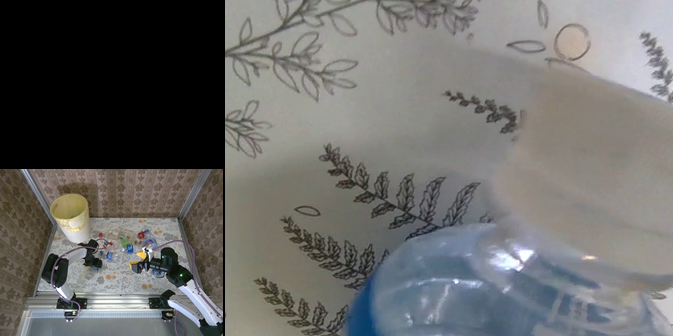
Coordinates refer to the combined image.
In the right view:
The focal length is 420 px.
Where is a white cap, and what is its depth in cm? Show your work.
Pixel: (618, 183)
Endpoints: (577, 248), (646, 96)
Size in pixels = sqrt((646 - 577)^2 + (248 - 96)^2) = 167 px
Real size ≈ 3.8 cm
Distance = focal length * real size / size in pixels = 420 * 3.8 / 167 = 9.6 cm
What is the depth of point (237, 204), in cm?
9.1
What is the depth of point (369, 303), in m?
0.088
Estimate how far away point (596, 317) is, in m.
0.085
